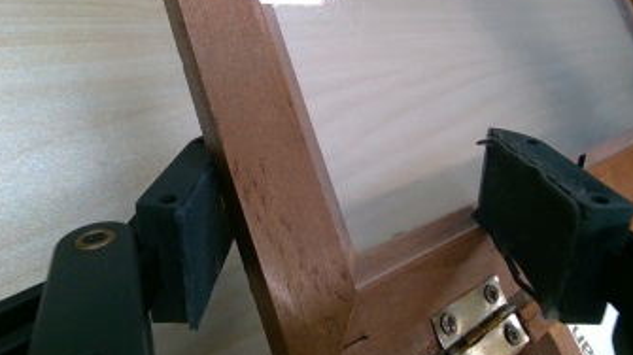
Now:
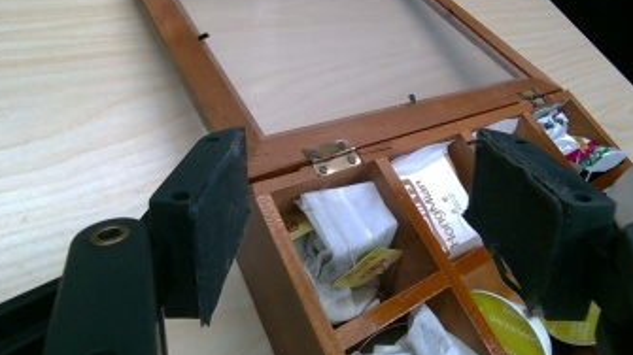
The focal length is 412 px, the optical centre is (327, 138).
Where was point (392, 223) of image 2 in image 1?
out of view
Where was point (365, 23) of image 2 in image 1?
[439, 14]
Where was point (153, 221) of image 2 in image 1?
on the gripper
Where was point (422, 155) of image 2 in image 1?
hidden
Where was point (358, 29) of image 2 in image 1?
[430, 22]
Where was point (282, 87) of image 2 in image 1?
[334, 116]
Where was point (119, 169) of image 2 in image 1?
hidden
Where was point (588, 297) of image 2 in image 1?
on the gripper
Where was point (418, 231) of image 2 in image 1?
out of view
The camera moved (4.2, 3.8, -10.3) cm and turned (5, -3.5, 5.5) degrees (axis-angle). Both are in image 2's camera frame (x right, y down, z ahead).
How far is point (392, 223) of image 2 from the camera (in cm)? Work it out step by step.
In image 1: out of view, so can't triangulate
Estimated depth ≈ 18.3 cm
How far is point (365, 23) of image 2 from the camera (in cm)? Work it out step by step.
In image 1: (439, 14)
Lens distortion: small
Corrected for the turn = (439, 14) rotated by (-5, 3.5, -5.5) degrees = (453, 39)
Parallax in x = 453 - 365 = 88 px
Pixels from centre = 453 - 327 = 126 px
Depth = (focal length × move right - pixels from centre × move ahead) / parallax = (412 × 4.2 - 126 × (-10.3)) / 88 = (1730.4 - (-1297.8)) / 88 = 3028.2 / 88 = 34.4 cm
